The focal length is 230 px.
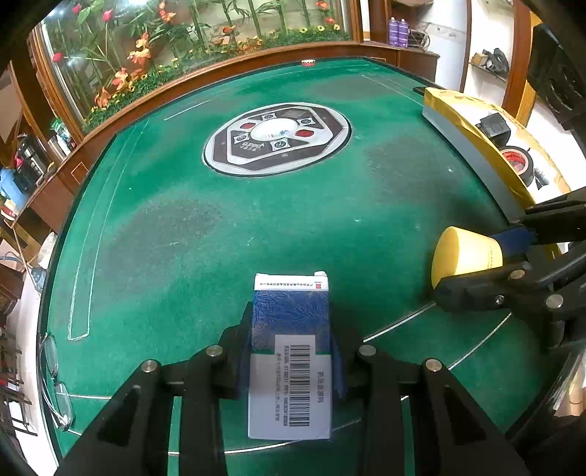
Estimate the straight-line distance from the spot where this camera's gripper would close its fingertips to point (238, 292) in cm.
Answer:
3.8

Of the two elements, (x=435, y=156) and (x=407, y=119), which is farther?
(x=407, y=119)

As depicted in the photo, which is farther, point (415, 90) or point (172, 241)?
point (415, 90)

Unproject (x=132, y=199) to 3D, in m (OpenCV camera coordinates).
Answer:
(-0.198, -0.060, 0.226)

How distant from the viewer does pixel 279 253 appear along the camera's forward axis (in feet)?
0.511

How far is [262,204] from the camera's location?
184 mm

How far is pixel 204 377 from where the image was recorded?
0.200ft

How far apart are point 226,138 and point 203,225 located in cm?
14.7

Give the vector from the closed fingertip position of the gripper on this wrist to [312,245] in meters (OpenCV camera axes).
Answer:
(0.014, -0.036, 0.026)

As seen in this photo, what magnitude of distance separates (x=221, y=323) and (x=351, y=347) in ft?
0.286

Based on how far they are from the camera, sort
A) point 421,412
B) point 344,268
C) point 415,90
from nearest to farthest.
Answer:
point 421,412, point 344,268, point 415,90

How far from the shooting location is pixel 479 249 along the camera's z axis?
8.6 cm

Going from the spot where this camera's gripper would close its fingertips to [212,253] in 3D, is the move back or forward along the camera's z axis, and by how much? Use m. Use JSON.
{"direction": "forward", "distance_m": 0.032}

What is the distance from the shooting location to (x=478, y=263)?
83 mm

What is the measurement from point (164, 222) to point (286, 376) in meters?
0.181

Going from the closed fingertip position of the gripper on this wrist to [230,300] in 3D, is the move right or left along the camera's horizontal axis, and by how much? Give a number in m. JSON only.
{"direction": "left", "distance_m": 0.040}

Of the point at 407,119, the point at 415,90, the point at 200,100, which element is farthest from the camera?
the point at 200,100

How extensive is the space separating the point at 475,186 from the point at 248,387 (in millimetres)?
252

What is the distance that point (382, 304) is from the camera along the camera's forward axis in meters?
0.127

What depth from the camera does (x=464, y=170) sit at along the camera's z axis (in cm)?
18.3

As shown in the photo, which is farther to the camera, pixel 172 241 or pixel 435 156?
pixel 435 156

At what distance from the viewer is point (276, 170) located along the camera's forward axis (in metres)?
0.206

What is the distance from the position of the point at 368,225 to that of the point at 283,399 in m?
0.130

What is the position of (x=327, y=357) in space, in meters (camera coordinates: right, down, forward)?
(0.014, 0.043, 0.080)

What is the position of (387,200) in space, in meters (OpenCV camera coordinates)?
(0.077, -0.038, 0.170)

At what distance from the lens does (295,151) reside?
0.220m

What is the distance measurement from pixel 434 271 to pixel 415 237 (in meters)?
0.042
